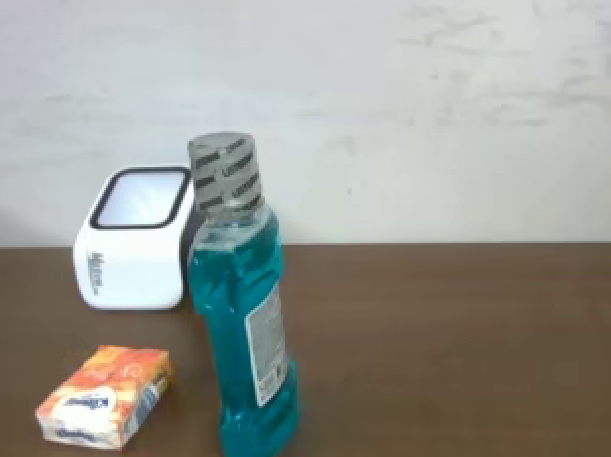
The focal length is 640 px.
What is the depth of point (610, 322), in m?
0.479
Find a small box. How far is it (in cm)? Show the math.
Location: (93, 410)
Edge pixels: (64, 442), (157, 349)
Apparent span = √((157 - 64)² + (442 - 349)²) = 132 px
Actual span ≈ 7.8 cm
Distance from the camera = focal length · actual span / apparent span = 640 · 7.8 / 132 = 37.8 cm
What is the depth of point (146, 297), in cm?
52.2
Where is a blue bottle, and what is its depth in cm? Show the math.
Location: (238, 261)
Edge pixels: (194, 304), (278, 294)
Apparent span = √((278 - 194)² + (304 - 294)²) = 85 px
Actual span ≈ 4.1 cm
Distance from the camera = focal length · actual span / apparent span = 640 · 4.1 / 85 = 30.9 cm
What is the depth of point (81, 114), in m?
0.603
